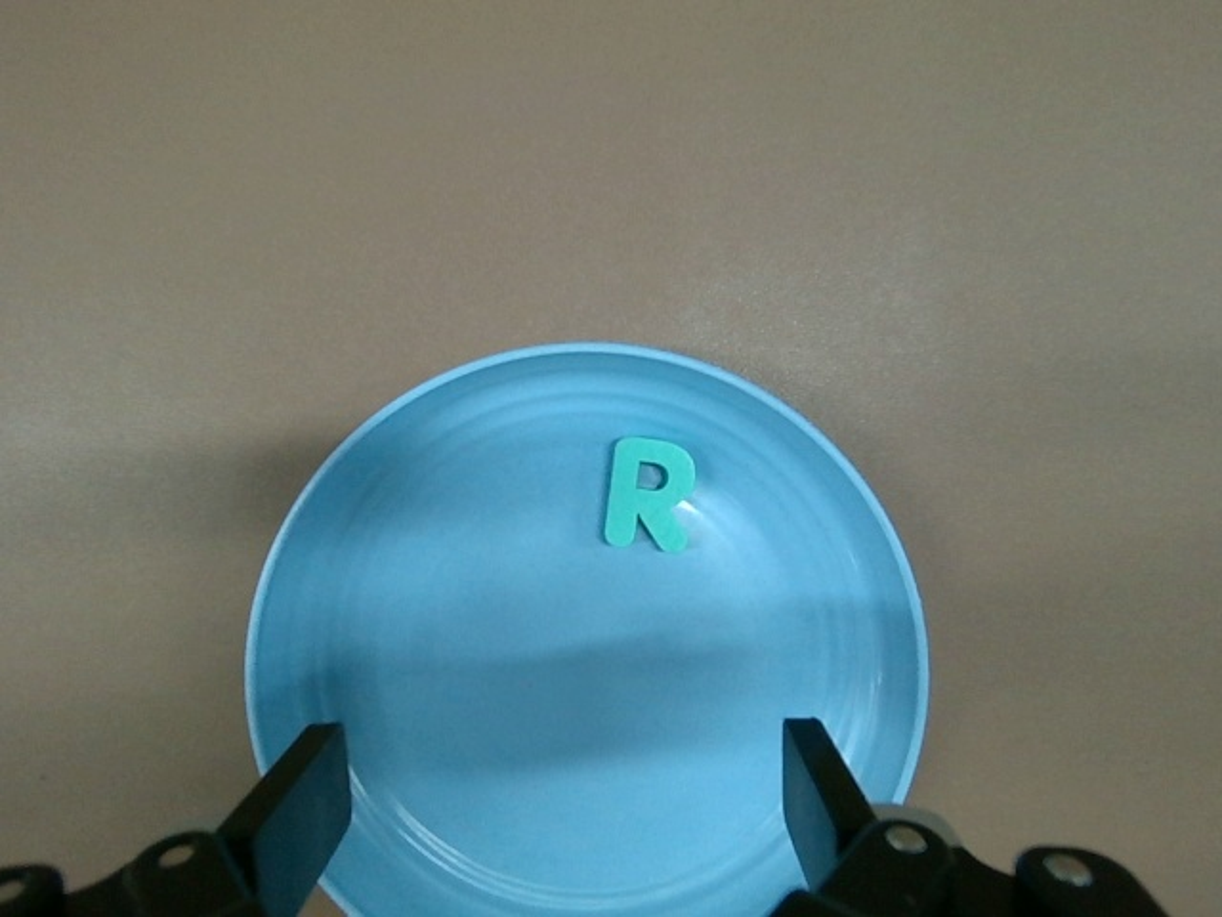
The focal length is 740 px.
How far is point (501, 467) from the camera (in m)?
0.227
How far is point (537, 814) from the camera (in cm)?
23.4
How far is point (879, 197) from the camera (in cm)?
23.0
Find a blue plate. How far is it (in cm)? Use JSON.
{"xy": [384, 612], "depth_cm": 22.9}
